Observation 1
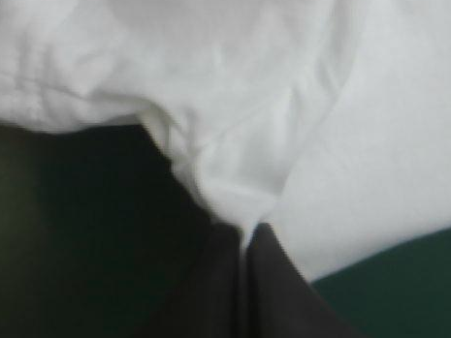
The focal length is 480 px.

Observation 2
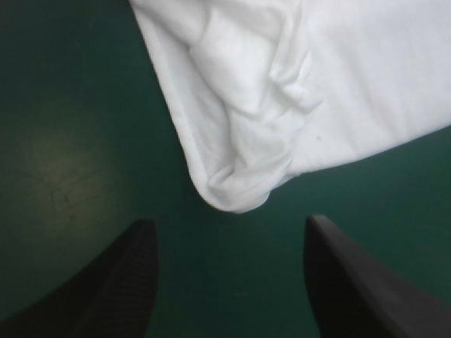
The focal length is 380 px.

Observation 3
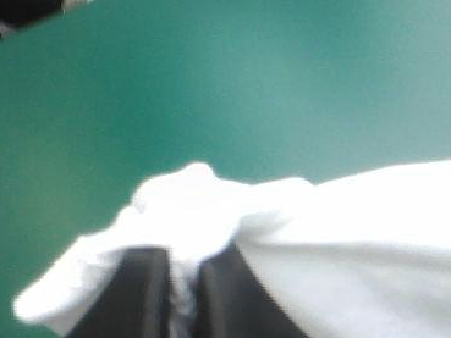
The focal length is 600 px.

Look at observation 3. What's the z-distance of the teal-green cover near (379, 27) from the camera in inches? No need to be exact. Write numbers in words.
twenty-one inches

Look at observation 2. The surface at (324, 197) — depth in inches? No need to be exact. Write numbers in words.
nine inches

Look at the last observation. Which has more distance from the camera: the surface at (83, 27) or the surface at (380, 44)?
the surface at (83, 27)

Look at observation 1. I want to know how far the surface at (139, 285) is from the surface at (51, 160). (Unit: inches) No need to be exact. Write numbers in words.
two inches

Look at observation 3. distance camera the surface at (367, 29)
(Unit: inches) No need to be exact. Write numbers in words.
twenty-one inches

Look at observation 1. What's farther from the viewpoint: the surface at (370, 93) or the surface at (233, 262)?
the surface at (370, 93)

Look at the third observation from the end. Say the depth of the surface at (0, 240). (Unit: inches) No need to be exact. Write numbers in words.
six inches

